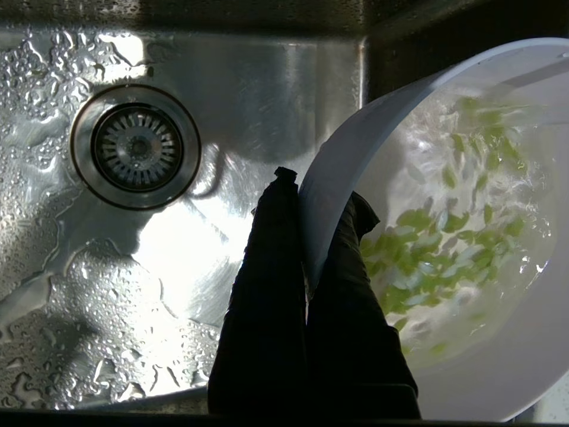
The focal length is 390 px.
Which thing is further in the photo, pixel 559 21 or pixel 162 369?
pixel 162 369

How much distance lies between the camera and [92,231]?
0.35 metres

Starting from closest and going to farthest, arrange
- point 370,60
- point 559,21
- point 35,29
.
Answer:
point 559,21 < point 35,29 < point 370,60

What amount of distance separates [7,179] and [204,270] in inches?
7.82

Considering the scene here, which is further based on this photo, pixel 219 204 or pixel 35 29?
pixel 219 204

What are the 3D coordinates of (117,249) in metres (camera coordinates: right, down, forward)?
(-0.162, 0.035, 0.365)

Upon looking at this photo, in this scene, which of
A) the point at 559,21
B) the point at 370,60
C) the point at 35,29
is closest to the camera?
the point at 559,21

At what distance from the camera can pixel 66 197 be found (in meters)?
0.34

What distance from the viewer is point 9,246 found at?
1.088 feet

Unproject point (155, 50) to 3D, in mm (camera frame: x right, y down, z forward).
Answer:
(-115, -145, 338)

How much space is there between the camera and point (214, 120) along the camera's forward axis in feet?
1.21

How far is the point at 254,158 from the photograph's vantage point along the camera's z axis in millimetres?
392

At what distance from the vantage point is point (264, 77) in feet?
1.24

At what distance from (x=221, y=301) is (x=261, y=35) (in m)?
0.27

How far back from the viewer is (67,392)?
1.230ft

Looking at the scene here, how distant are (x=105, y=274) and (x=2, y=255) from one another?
0.297 ft

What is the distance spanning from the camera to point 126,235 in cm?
36.5

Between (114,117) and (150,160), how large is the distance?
1.93 inches

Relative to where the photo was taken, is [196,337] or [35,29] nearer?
[35,29]

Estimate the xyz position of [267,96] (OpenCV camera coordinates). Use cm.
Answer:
(-1.7, -11.6, 38.3)

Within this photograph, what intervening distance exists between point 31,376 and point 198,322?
17.1 cm

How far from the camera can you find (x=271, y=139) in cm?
39.4

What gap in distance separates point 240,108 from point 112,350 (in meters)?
0.28
